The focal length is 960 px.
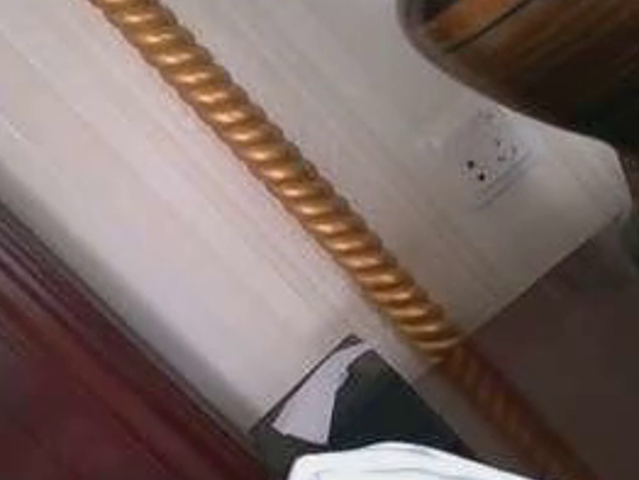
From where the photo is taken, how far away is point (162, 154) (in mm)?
1043

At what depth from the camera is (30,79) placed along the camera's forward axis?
3.255 ft

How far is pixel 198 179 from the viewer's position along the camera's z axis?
1.058 metres

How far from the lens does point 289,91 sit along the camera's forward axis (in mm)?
1083

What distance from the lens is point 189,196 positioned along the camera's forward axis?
105.9cm

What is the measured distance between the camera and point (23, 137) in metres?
1.001

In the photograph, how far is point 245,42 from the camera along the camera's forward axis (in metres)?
1.063

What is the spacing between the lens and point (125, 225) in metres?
1.044

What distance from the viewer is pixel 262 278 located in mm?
1090
